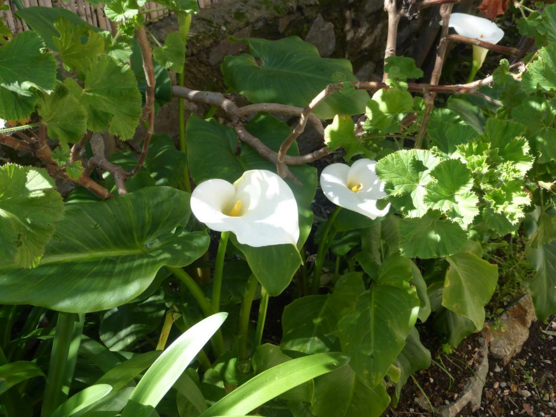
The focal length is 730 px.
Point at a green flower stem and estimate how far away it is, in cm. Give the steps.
Location: (180, 116)
Endpoints: (182, 14), (187, 191)
Apparent size = √((187 - 182)² + (191 - 14)²) = 177 px
True size ≈ 34.8 cm
Depth = focal length × true size / apparent size = 730 × 34.8 / 177 = 143.5 cm
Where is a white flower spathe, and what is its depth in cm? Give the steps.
Location: (249, 208)
Endpoints: (191, 195), (298, 218)
Apparent size = √((298 - 191)² + (218 - 195)²) = 109 px
True size ≈ 16.3 cm
Depth = focal length × true size / apparent size = 730 × 16.3 / 109 = 109.2 cm
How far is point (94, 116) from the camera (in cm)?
102.9
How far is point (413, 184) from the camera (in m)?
1.00
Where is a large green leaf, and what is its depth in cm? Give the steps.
Location: (233, 169)
Endpoints: (214, 120), (294, 270)
Apparent size = √((294 - 214)² + (270 - 120)²) = 170 px
True size ≈ 29.5 cm
Depth = focal length × true size / apparent size = 730 × 29.5 / 170 = 126.7 cm
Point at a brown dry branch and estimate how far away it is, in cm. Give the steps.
Location: (148, 95)
Endpoints: (134, 174), (143, 26)
Apparent size = √((143 - 134)² + (174 - 26)²) = 148 px
True size ≈ 22.8 cm
Depth = focal length × true size / apparent size = 730 × 22.8 / 148 = 112.5 cm
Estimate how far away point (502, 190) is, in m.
0.97
